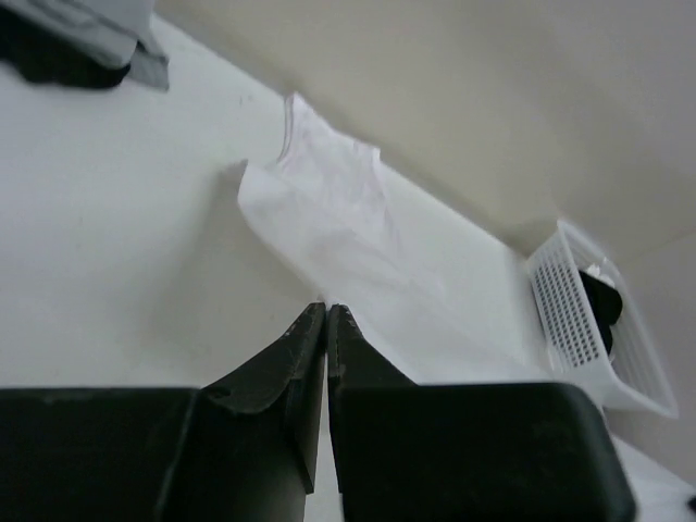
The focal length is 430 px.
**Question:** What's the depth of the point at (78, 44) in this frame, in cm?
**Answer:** From the viewpoint of this photo, the point at (78, 44) is 40.1 centimetres away.

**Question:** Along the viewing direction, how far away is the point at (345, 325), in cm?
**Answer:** The distance between the lens and the point at (345, 325) is 11.8 centimetres.

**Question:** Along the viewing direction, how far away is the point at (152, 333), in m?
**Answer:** The distance between the lens and the point at (152, 333) is 0.354 metres.

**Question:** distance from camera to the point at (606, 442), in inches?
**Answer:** The depth of the point at (606, 442) is 1.2 inches.

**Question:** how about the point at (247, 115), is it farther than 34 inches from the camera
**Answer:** no

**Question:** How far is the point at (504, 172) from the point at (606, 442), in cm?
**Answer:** The direct distance between the point at (504, 172) and the point at (606, 442) works out to 79.6 centimetres.

